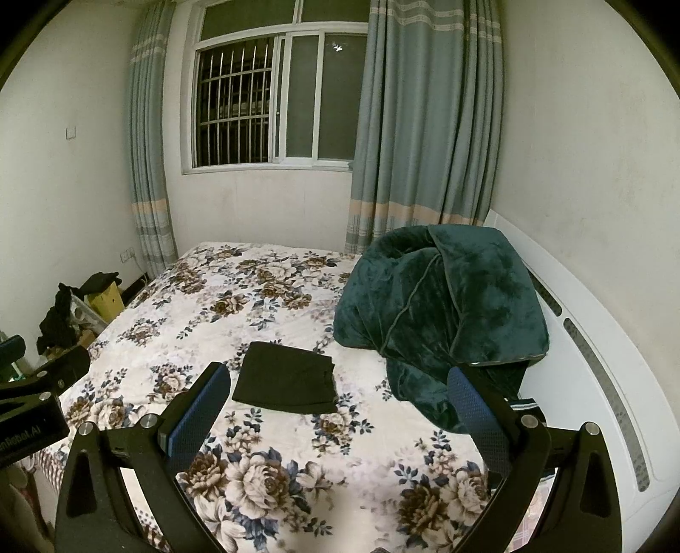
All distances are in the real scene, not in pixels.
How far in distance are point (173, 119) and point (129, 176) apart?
2.062 ft

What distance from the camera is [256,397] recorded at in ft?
2.859

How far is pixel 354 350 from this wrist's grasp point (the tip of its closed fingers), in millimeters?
999

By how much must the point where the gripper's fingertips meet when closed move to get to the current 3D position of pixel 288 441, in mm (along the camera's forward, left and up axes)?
(618, 164, -456)

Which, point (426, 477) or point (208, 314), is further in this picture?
point (208, 314)

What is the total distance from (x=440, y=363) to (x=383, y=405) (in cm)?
26.8

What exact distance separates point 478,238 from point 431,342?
0.550 m

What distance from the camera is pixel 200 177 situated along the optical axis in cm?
176.9

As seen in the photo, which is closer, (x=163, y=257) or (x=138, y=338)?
(x=138, y=338)

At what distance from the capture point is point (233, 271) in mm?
1562

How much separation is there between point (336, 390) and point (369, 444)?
245 millimetres

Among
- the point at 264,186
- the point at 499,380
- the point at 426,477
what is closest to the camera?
the point at 426,477

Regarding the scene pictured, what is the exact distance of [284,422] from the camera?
80.4 centimetres

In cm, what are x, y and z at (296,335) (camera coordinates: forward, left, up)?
(115.2, 19.1, -20.5)

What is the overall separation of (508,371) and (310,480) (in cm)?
87.7

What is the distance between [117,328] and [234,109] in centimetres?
192.4

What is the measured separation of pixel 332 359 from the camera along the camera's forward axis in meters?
1.052

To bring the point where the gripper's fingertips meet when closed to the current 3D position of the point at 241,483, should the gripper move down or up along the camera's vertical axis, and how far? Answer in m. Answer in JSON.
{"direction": "down", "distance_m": 0.546}

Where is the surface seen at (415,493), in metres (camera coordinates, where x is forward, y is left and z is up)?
(0.604, -0.233, -0.618)

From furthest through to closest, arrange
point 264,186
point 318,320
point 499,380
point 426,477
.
1. point 264,186
2. point 318,320
3. point 499,380
4. point 426,477

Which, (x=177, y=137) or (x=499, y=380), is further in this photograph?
(x=177, y=137)

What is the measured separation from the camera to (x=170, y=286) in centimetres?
138.6

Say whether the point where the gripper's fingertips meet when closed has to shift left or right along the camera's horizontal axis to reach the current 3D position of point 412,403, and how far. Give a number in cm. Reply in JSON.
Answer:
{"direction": "right", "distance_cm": 26.7}

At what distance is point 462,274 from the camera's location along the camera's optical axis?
3.303ft

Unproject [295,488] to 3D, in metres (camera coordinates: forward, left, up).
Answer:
(0.614, 0.130, -0.586)

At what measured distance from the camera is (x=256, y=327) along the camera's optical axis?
1.170 meters

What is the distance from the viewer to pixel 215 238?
203.3 centimetres
